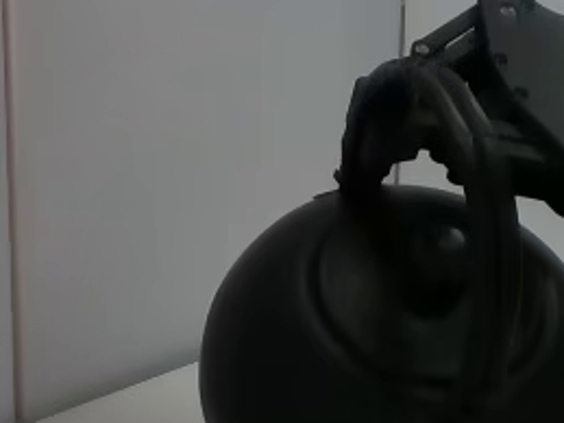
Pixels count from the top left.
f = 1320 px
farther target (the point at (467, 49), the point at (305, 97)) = The point at (305, 97)
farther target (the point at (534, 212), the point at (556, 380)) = The point at (534, 212)
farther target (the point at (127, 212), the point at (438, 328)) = The point at (127, 212)
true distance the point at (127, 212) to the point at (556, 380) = 380 millimetres
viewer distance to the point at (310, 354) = 348 millimetres
